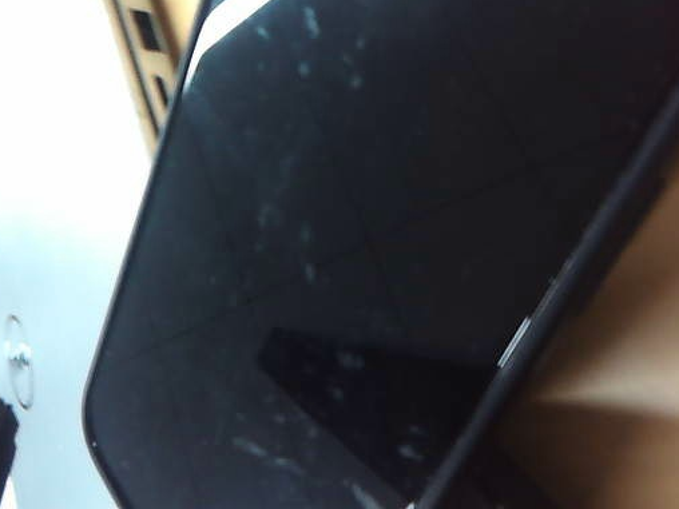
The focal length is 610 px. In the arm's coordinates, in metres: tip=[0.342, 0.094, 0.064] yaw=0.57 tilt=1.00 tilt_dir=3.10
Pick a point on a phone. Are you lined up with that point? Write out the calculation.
Phone: at (435, 100)
Going straight down, the gripper lands at: (271, 410)
Gap right in the image ≈ 0.028 m
Gap up in the image ≈ 0.050 m
Image right, in the arm's axes = (cos(yaw), sin(yaw)) = (cos(0.57), sin(0.57)) = (0.842, 0.540)
Image up, in the arm's axes = (-sin(yaw), cos(yaw)) = (-0.540, 0.842)
Move = gap right × image right + gap up × image up = 0.028 × (0.842, 0.540) + 0.050 × (-0.540, 0.842) = (-0.003, 0.057) m
New position = tip + move = (0.342, 0.094) + (-0.003, 0.057) = (0.339, 0.151) m
Length of the move = √((-0.003)² + 0.057²) = 0.057 m
Lined up (within 0.02 m)? 0.057 ≥ 0.02, so no
